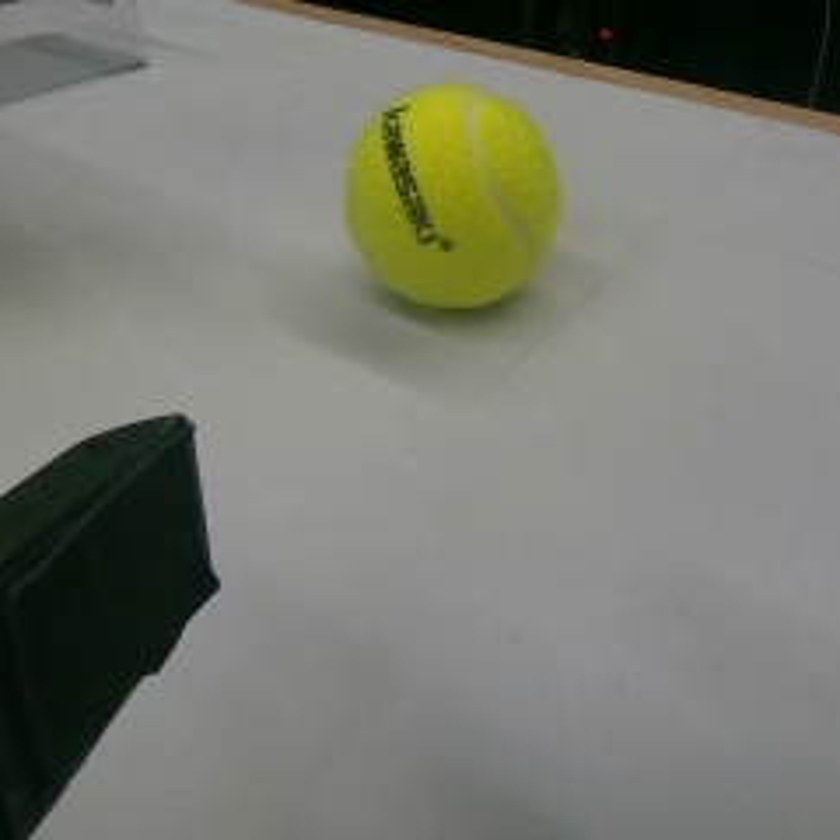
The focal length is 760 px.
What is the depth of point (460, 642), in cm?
15.4
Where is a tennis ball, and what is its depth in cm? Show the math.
Location: (456, 180)
Edge pixels: (453, 85), (453, 306)
Span in pixels = 306 − 85 = 221 px
Real span ≈ 6.1 cm
Depth = focal length × real span / span in pixels = 760 × 6.1 / 221 = 21.0 cm
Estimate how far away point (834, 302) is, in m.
0.261
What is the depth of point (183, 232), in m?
0.280
